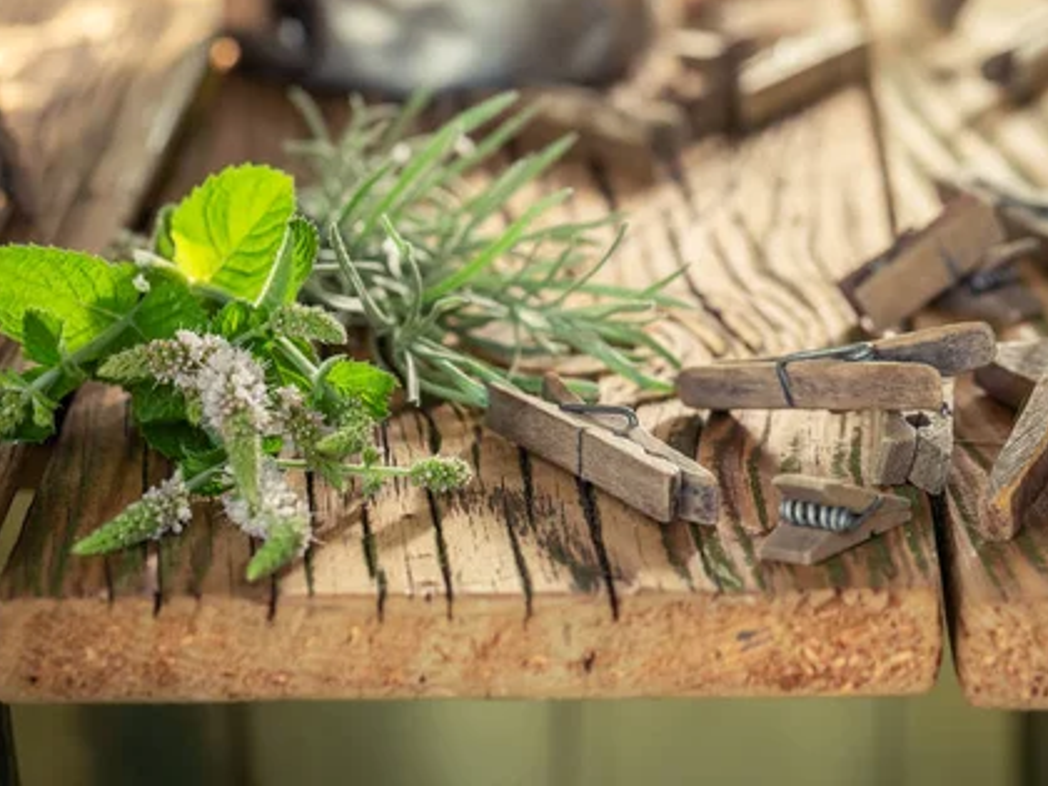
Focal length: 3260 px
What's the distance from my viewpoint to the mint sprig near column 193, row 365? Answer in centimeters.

Approx. 70.0 centimeters

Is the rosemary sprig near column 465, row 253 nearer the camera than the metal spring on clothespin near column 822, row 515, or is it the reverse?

The metal spring on clothespin

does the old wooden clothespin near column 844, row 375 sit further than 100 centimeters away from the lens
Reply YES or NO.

NO

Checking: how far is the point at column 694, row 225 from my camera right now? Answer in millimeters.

Approx. 932 millimeters

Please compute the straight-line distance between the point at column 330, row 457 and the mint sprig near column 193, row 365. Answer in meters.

Approx. 0.036 meters

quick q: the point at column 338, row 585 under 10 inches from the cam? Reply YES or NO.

NO

